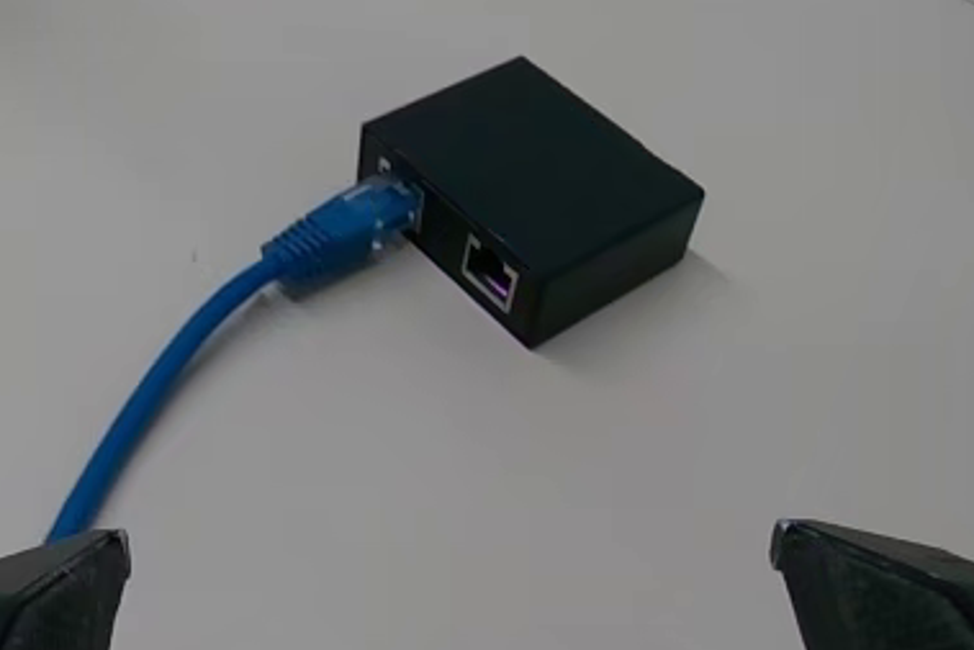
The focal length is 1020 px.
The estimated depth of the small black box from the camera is 18.5 centimetres.
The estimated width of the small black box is 5.5 centimetres.
